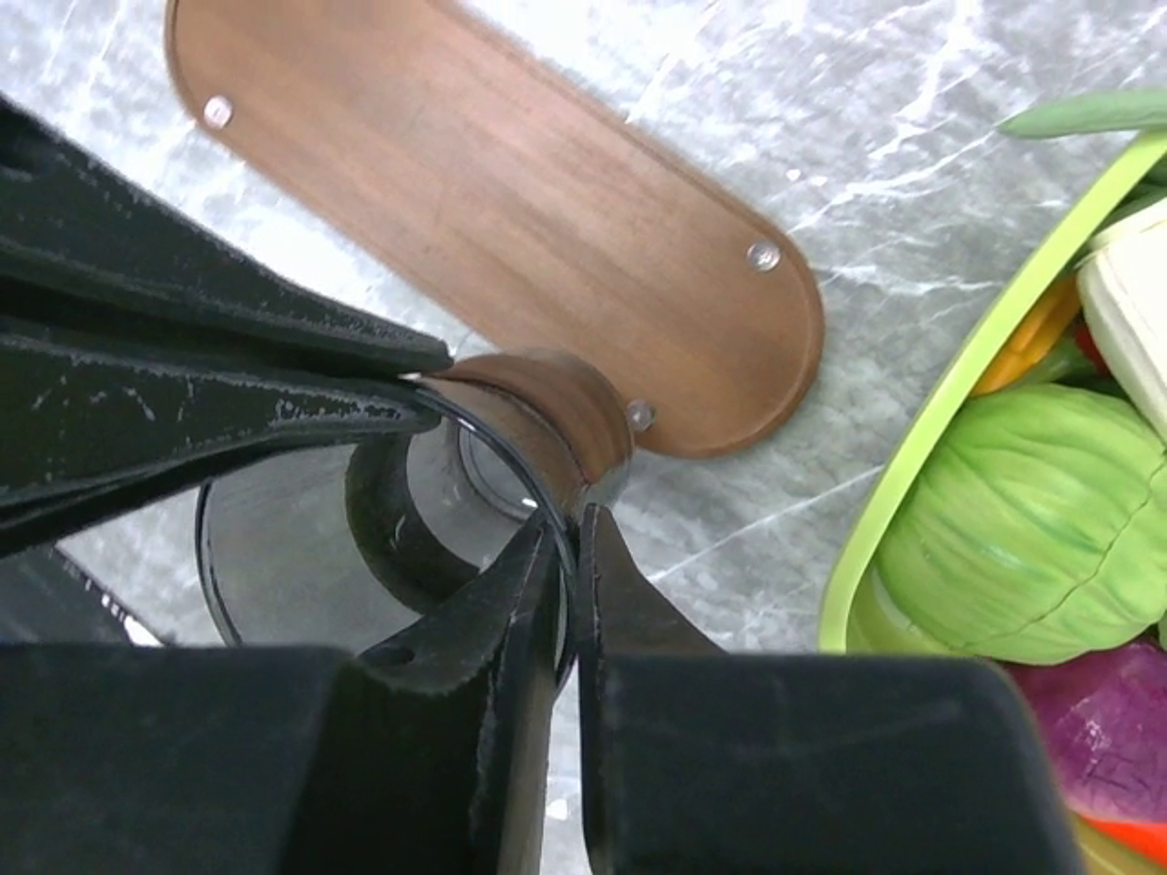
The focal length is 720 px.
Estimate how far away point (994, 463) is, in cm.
21.1
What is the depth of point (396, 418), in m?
0.12
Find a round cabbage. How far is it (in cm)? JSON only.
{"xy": [1023, 551], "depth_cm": 20.3}
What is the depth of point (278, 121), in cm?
29.6
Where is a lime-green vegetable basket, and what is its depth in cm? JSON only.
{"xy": [881, 633], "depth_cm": 29.2}
